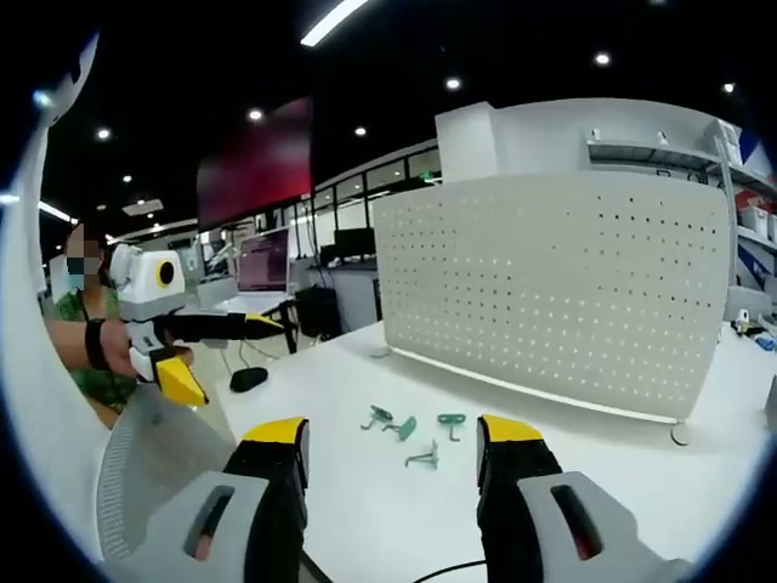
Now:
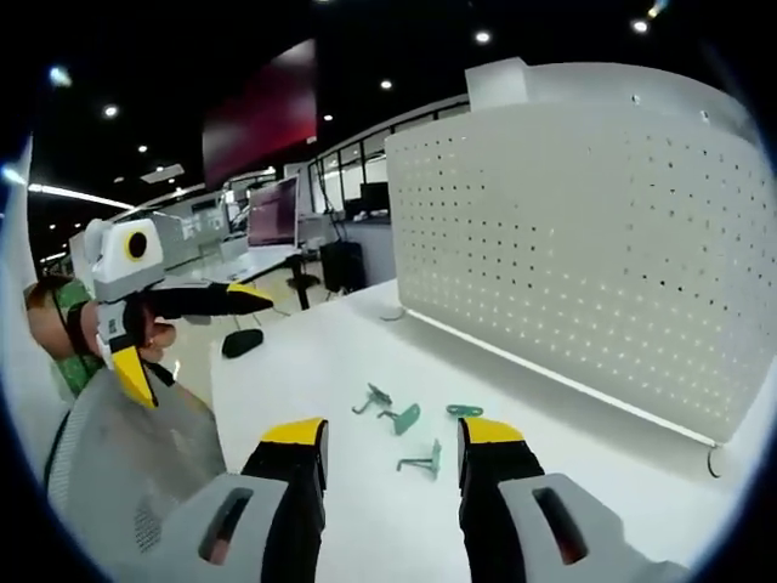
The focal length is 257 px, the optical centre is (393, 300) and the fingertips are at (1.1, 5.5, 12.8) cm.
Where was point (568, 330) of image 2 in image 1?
[541, 354]
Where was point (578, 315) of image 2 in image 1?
[548, 341]
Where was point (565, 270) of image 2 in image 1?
[535, 307]
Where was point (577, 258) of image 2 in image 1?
[545, 296]
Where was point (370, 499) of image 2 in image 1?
[387, 490]
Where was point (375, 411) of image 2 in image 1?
[380, 426]
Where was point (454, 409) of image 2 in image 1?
[444, 418]
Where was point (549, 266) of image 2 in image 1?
[519, 306]
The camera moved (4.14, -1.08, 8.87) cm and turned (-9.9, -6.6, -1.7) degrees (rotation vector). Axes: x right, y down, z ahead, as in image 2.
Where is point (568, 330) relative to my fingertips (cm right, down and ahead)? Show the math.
In image 1: (541, 354)
Lens distortion: too large to triangulate
Estimated depth ≈ 27.9 cm
Right of the camera ≈ 23.1 cm
Down from the camera ≈ 4.0 cm
From the fingertips = (right, down, depth) - fingertips = (23.1, 4.0, 27.9) - (1.1, 5.5, 12.8) = (22.0, -1.5, 15.1) cm
If I closed now, would that point be between the fingertips? no
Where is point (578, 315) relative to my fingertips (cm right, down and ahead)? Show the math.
In image 1: (548, 341)
Lens distortion: too large to triangulate
Estimated depth ≈ 26.2 cm
Right of the camera ≈ 23.3 cm
Down from the camera ≈ 1.9 cm
From the fingertips = (right, down, depth) - fingertips = (23.3, 1.9, 26.2) - (1.1, 5.5, 12.8) = (22.2, -3.6, 13.4) cm
If I closed now, would that point be between the fingertips? no
